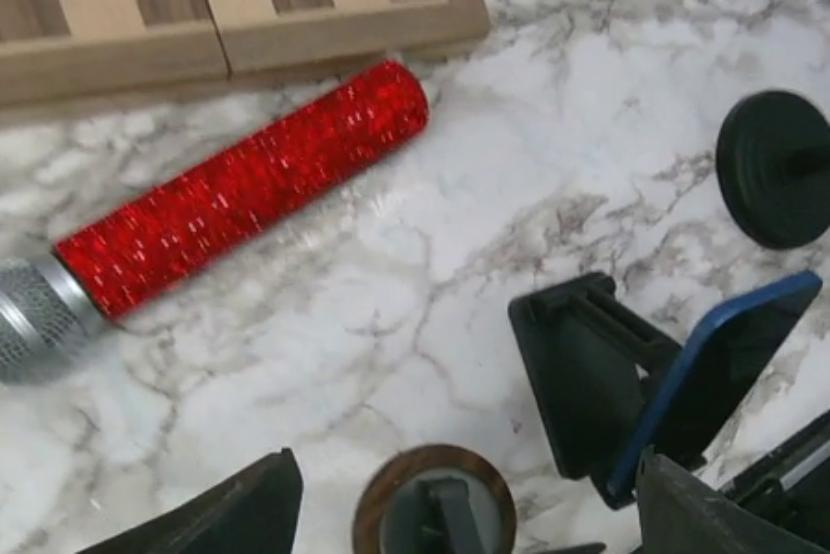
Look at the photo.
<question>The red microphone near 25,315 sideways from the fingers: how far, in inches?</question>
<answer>6.8 in left</answer>
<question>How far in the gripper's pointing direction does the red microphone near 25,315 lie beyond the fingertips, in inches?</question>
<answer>4.4 in</answer>
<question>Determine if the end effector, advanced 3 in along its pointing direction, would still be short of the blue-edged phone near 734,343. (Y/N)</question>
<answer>Y</answer>
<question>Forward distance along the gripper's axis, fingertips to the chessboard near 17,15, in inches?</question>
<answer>8.8 in</answer>
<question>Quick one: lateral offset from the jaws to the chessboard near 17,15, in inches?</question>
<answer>7.5 in left</answer>
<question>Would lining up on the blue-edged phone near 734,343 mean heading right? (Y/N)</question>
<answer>Y</answer>
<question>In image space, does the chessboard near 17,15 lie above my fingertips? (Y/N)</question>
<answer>Y</answer>
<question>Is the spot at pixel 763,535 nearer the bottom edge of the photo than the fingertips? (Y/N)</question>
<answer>Y</answer>
